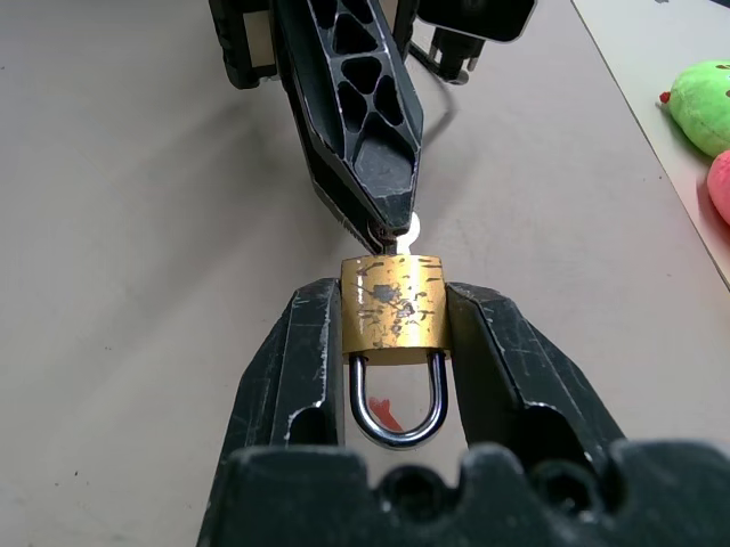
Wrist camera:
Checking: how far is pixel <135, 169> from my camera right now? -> 195 mm.
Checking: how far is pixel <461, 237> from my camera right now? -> 224 mm.
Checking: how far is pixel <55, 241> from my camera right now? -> 166 mm.
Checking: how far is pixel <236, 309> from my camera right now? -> 174 mm.
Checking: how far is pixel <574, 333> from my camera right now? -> 214 mm.
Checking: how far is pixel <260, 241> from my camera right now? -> 194 mm.
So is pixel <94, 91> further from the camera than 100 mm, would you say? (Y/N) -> Y.
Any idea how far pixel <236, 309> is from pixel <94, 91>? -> 133 mm.
